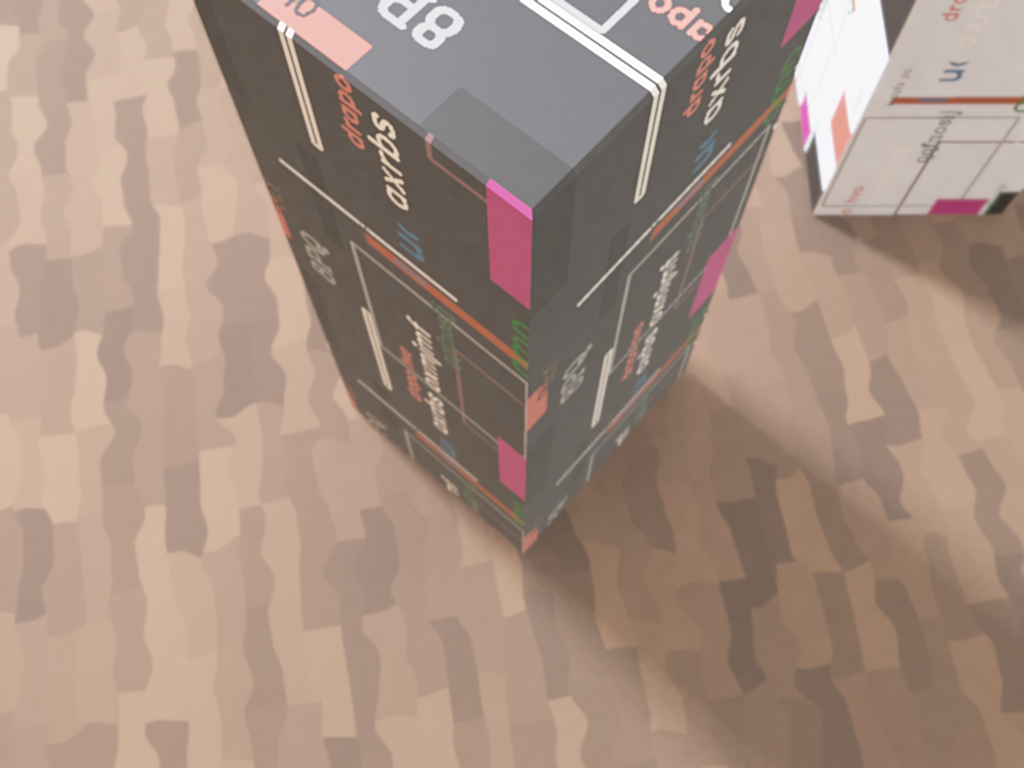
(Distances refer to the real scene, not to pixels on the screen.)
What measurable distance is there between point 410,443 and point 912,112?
0.552 feet

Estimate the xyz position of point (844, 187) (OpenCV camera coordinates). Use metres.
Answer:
(0.104, -0.061, 0.340)

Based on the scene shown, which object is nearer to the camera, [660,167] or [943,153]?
[660,167]

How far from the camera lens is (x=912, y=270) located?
0.348m

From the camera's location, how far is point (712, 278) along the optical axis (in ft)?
0.889

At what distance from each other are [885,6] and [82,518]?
0.867ft

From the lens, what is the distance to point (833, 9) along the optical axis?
0.331 m

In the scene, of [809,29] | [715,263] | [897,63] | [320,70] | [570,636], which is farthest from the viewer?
[570,636]

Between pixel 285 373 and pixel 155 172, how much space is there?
0.087m

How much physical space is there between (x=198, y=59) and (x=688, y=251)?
0.227 m

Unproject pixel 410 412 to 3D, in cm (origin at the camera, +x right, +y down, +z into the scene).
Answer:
(-2.6, 0.7, 27.9)

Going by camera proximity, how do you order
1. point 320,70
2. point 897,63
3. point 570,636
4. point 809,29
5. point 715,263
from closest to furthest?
point 320,70 → point 809,29 → point 715,263 → point 897,63 → point 570,636

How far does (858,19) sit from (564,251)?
0.191 metres

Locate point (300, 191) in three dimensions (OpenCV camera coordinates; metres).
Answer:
(-0.039, -0.036, 0.203)

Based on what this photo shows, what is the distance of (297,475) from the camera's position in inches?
12.73

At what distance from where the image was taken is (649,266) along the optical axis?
0.686 feet

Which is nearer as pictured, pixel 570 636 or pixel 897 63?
pixel 897 63

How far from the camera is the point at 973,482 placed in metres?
0.322

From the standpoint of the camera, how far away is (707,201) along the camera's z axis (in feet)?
0.698

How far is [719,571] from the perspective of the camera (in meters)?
0.312

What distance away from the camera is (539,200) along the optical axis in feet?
0.462

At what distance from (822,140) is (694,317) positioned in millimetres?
96

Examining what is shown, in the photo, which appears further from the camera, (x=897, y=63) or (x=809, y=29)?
(x=897, y=63)
